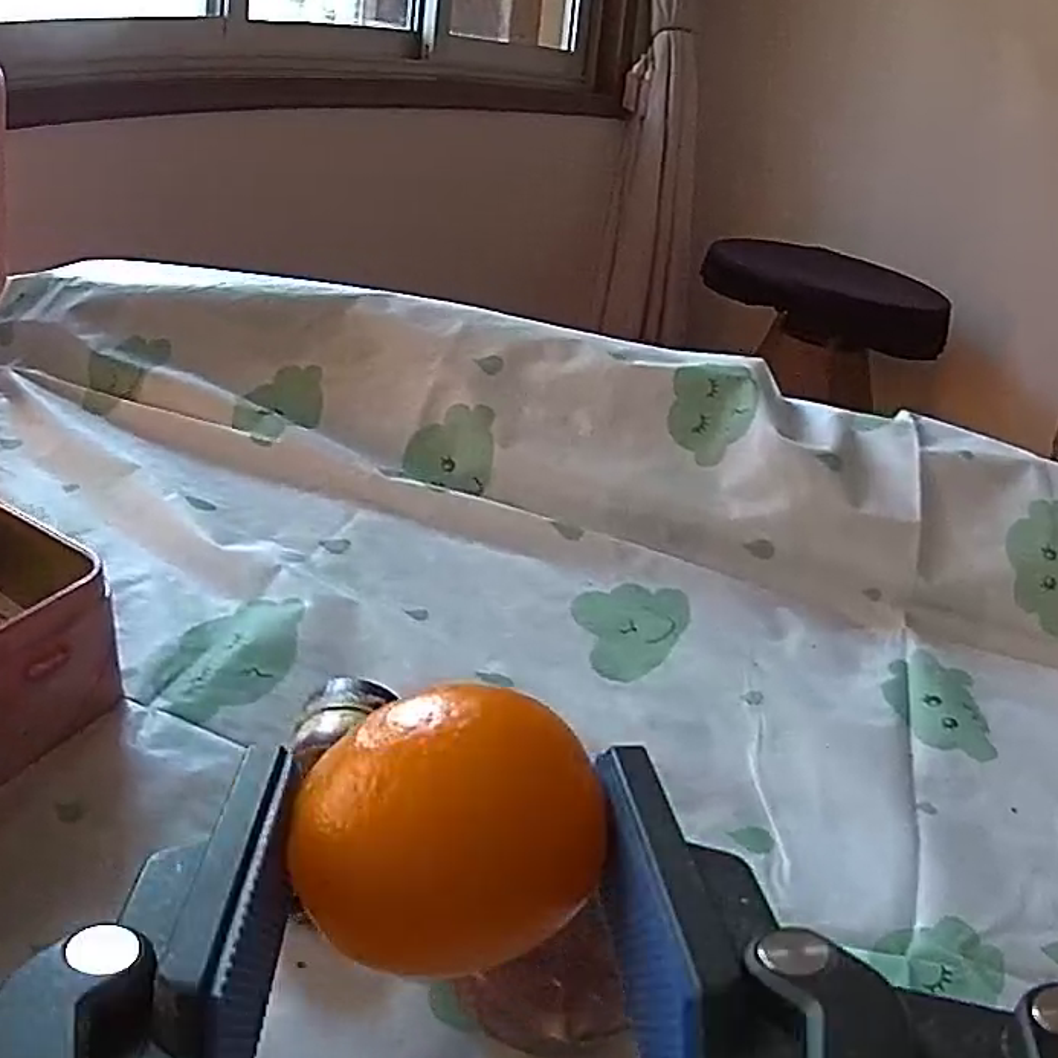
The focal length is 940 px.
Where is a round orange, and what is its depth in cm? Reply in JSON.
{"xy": [448, 831], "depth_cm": 9.8}
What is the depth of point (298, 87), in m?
1.485
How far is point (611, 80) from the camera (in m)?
2.169
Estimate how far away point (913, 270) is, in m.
2.158
